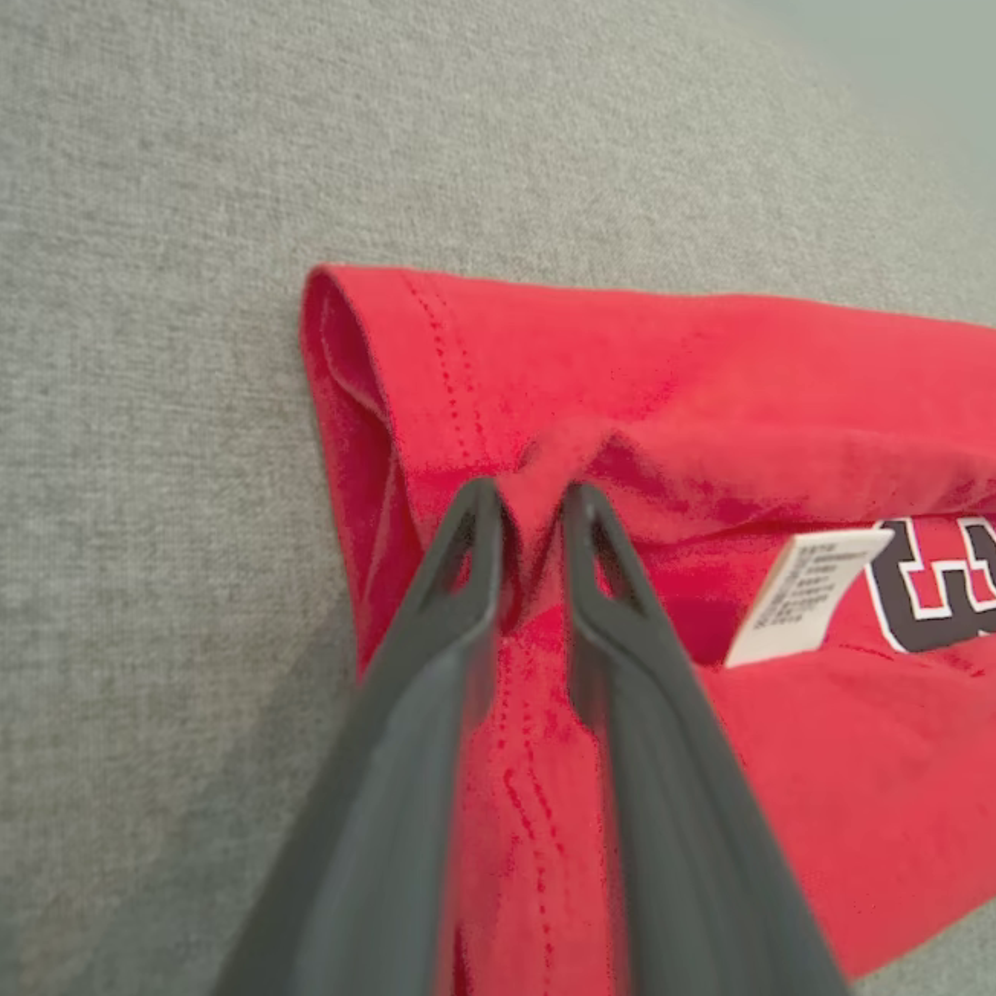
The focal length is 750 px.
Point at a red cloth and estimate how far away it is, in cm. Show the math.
Pixel: (946, 747)
Edge pixels: (733, 297), (892, 956)
Size in the image = sqrt((892 - 733)^2 + (956 - 297)^2) = 678 px
Physical size ≈ 14.5 cm
Depth = focal length * physical size / size in the image = 750 * 14.5 / 678 = 16.0 cm
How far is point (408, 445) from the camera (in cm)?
11.6
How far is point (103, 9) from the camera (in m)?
0.136
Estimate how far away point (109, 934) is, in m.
0.090
